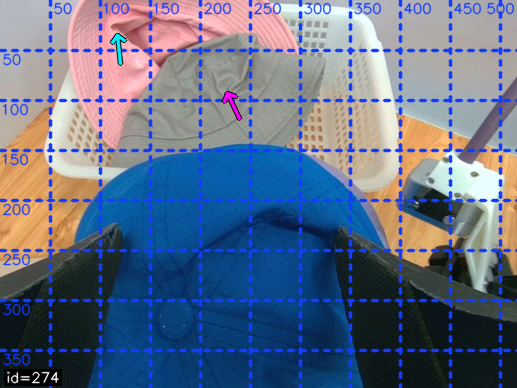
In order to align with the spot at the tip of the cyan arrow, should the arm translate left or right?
It's left for the spot at the tip of the cyan arrow.
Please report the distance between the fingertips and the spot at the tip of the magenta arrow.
roughly 34.3 cm
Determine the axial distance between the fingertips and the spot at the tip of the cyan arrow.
Still 33.0 cm.
